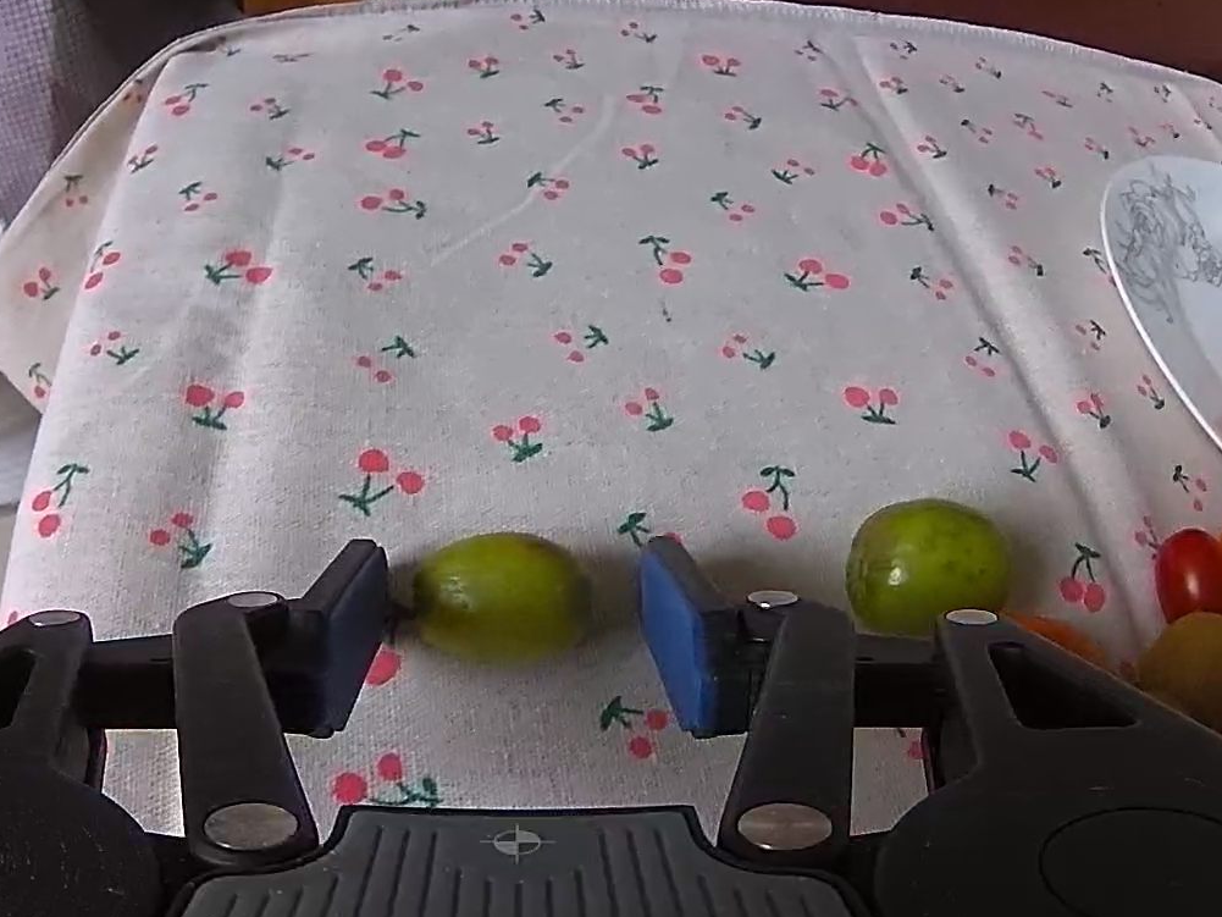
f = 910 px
Carrying the rounder green fruit at pixel [928, 565] to the cherry-print cloth at pixel [519, 254] means a horizontal move to the left in the frame.
compared to the oval green fruit at pixel [503, 591], the rounder green fruit at pixel [928, 565] is more to the right in this shot.
the cherry-print cloth at pixel [519, 254] is the destination; in depth from the camera, the oval green fruit at pixel [503, 591] goes farther
the cherry-print cloth at pixel [519, 254] is the destination; in depth from the camera, the rounder green fruit at pixel [928, 565] goes farther
Toward the rounder green fruit at pixel [928, 565], the cherry-print cloth at pixel [519, 254] must move in the image in this vertical direction: down.
